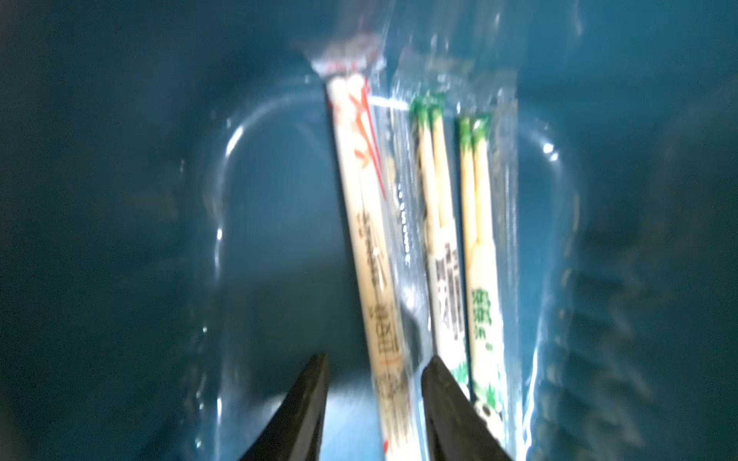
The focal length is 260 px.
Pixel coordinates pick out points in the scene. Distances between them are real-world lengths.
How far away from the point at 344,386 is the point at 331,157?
0.079 m

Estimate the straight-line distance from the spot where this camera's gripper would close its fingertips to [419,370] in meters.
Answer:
0.019

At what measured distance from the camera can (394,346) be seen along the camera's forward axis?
0.297 feet

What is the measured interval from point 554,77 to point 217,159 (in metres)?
0.106

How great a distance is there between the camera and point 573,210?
101 mm

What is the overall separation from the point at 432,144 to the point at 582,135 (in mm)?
50

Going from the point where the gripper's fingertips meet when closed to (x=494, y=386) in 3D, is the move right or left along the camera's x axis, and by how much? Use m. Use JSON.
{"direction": "right", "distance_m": 0.048}

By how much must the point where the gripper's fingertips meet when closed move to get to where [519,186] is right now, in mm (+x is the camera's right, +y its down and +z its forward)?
(57, -64, 4)

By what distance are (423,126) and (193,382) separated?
11.3 cm

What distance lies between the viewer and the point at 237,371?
0.089m

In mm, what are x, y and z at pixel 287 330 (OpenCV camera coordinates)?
(-29, 35, 91)

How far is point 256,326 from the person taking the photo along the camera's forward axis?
8.9 cm

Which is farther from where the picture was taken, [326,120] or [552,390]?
[552,390]

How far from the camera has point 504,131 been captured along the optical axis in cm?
9.5

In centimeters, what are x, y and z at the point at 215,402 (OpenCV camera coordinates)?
(-5.3, 5.8, 8.9)

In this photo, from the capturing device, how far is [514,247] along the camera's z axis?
103 mm

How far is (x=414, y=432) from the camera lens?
0.318 ft

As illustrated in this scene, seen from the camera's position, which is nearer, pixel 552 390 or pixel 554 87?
pixel 554 87

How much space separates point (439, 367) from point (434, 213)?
48mm

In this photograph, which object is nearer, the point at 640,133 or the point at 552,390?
the point at 640,133

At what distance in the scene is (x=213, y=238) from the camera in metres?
0.084

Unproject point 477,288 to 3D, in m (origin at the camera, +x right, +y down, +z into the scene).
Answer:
(0.040, 0.022, 0.097)

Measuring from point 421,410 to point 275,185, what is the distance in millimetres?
94

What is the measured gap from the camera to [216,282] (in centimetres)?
8.6
